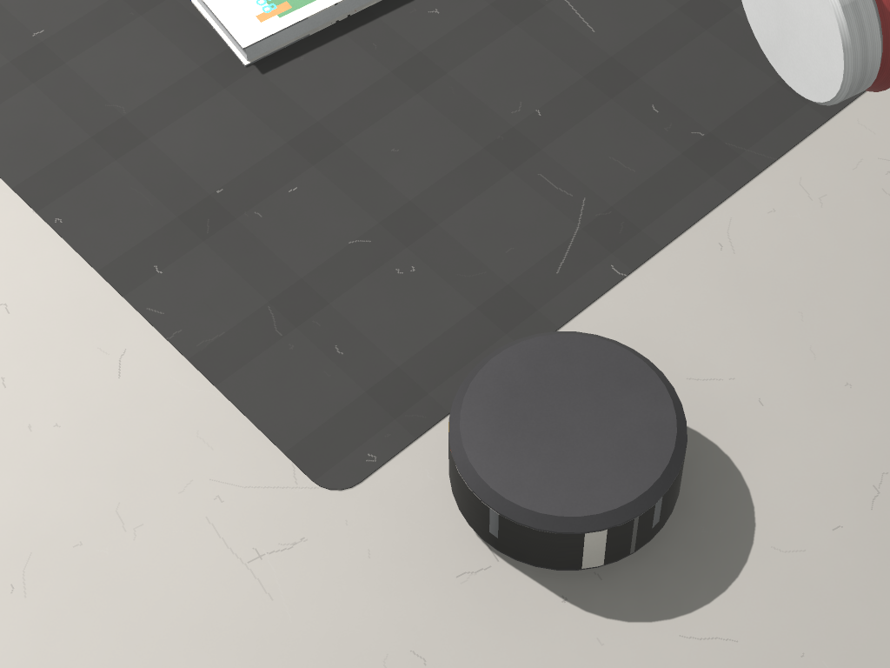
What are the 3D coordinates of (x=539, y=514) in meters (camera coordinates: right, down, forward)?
(0.032, 0.062, 0.726)

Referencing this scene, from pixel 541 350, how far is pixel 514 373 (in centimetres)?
1.4

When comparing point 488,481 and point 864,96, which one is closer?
point 488,481

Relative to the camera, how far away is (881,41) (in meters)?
0.676

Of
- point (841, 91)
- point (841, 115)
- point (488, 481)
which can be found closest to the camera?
point (841, 91)

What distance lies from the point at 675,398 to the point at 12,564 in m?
0.245

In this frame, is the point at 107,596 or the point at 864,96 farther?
the point at 864,96

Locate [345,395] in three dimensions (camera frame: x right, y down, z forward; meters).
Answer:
(-0.038, 0.023, 0.797)

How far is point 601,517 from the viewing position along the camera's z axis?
726 millimetres

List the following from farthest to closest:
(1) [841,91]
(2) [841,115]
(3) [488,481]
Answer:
1. (2) [841,115]
2. (3) [488,481]
3. (1) [841,91]

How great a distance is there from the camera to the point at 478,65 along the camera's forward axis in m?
0.892

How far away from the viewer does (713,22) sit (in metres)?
0.905

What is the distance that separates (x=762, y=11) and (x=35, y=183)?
1.028ft

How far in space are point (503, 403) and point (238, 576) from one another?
113 millimetres

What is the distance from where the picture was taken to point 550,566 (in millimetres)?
747

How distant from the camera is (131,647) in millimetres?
737

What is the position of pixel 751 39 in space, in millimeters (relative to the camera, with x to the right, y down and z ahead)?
(131, -125, 899)

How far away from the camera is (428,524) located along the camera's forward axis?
0.765 meters

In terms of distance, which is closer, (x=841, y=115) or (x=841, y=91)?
(x=841, y=91)

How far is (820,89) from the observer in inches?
27.51

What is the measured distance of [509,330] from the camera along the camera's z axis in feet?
2.667

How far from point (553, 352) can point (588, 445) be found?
0.041 metres

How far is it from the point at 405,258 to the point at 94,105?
154 mm
